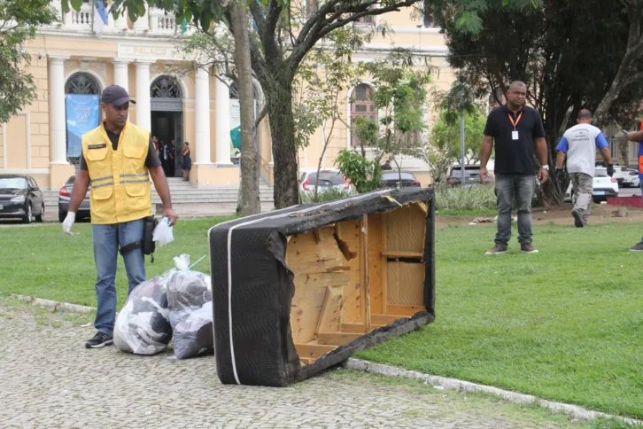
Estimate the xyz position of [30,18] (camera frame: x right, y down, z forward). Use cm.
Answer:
(-807, -544, 2553)

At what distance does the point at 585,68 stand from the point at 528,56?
1525mm

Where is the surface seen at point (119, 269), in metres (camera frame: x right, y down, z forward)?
(-2.83, 0.76, 12.85)

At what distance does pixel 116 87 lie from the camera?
745 cm

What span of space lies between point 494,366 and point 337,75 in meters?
21.1

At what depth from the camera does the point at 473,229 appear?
17562mm

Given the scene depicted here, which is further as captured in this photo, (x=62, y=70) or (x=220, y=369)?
(x=62, y=70)

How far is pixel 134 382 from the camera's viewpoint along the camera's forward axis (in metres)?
6.16

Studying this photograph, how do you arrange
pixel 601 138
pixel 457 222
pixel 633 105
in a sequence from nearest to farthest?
pixel 601 138 → pixel 457 222 → pixel 633 105

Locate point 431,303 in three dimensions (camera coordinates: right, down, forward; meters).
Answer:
(0.87, 0.70, 7.27)

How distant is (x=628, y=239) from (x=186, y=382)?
27.8 feet

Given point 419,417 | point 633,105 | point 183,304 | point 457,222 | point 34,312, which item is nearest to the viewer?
point 419,417

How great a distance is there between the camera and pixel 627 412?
15.3 feet

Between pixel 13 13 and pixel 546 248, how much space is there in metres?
17.8

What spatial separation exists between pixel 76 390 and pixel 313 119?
19582 mm

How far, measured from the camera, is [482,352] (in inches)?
245

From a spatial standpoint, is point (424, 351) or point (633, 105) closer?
point (424, 351)

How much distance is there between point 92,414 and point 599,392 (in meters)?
2.88

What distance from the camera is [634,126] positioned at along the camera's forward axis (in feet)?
91.4

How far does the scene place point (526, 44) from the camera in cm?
2314

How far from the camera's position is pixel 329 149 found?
43.9m

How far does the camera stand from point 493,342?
649 cm

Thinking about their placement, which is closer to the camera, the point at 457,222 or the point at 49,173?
the point at 457,222
